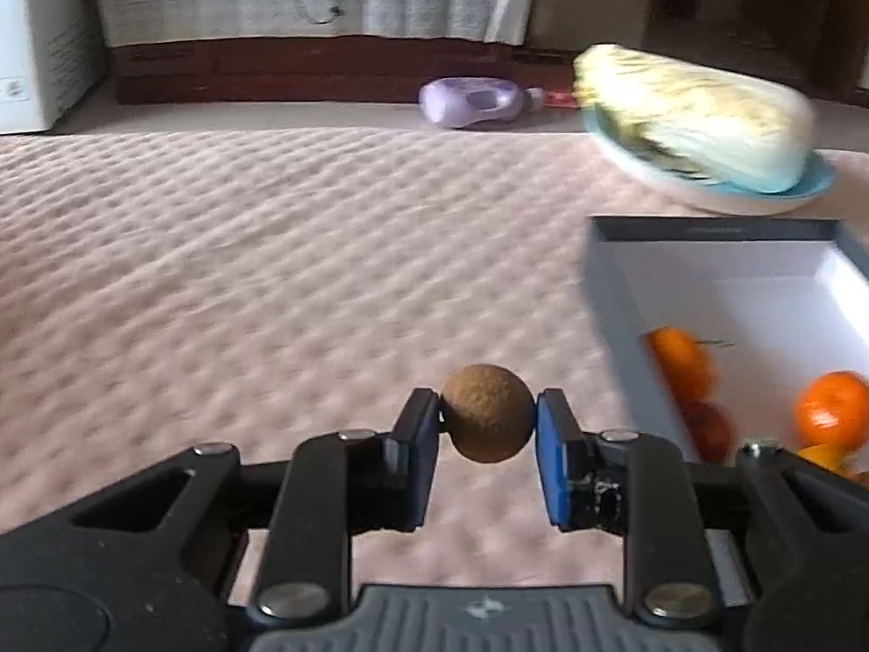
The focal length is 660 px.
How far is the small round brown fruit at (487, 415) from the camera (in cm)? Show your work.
Real span: about 2.3 cm
Edge pixels: (487, 364), (487, 464)
Span in the image = 464 - 364 = 100 px
Depth = focal length * real span / span in the image = 660 * 2.3 / 100 = 15.2 cm
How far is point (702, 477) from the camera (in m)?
0.095
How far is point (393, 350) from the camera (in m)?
0.310
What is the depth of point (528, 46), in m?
2.050
